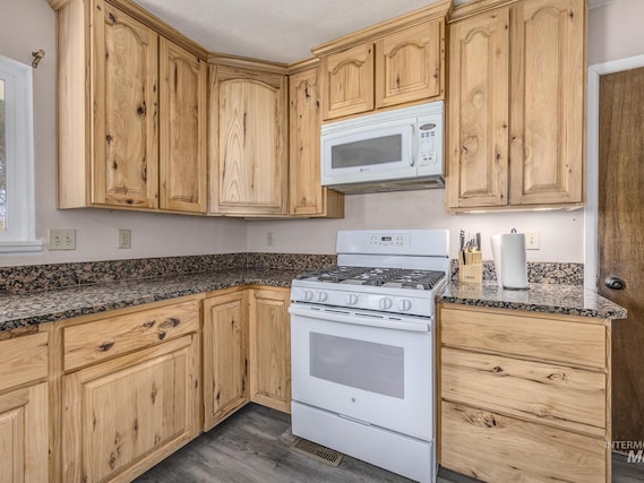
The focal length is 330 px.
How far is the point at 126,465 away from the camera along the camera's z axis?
1438 mm

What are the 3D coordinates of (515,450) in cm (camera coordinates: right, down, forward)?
(83, 90, 139)

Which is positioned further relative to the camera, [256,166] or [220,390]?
[256,166]

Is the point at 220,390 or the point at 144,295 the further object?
the point at 220,390

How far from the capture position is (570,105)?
1.51 meters

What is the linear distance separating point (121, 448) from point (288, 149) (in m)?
1.91

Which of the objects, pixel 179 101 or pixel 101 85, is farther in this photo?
pixel 179 101

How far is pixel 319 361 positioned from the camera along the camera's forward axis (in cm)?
176

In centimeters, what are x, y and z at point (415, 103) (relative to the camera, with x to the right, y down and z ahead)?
(52, -77, 180)

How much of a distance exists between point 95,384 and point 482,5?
250 cm

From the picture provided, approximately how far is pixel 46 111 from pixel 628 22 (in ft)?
9.71

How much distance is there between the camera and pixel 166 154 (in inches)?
75.2

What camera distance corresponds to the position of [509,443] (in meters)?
1.40

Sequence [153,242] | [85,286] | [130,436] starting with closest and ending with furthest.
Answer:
[130,436], [85,286], [153,242]

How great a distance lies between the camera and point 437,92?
5.70 ft

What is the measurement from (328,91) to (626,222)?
5.89ft

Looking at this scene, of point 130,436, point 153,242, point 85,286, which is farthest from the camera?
point 153,242

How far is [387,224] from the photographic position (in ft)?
7.45

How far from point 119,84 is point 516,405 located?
239 centimetres

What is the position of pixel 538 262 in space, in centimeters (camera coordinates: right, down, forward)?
(122, 12, 183)

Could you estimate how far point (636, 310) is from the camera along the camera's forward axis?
64.2 inches

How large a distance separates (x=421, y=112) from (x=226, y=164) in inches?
49.8

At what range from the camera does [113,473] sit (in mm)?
1393
